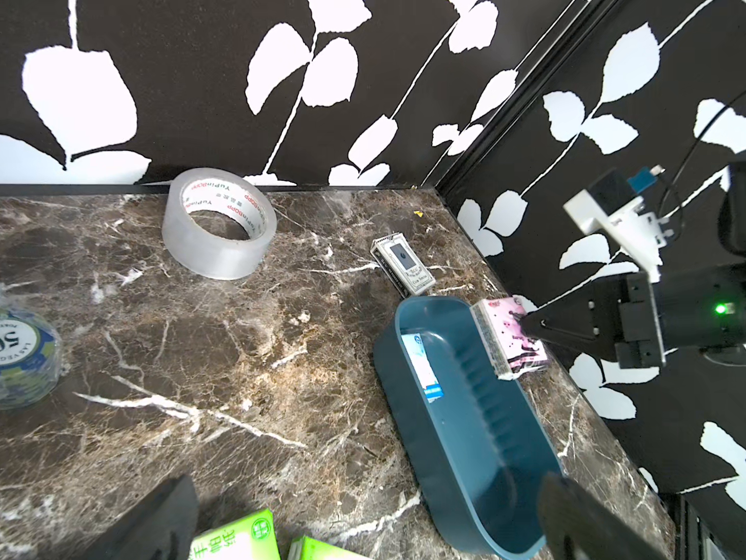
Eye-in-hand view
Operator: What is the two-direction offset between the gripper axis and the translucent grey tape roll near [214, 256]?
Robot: Move 14.8 cm left and 2.5 cm down.
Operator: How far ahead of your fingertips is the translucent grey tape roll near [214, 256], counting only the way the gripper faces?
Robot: Around 23.9 cm to go.
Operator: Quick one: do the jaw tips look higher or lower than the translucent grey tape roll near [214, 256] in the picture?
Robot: In the picture, the jaw tips appear lower than the translucent grey tape roll near [214, 256].
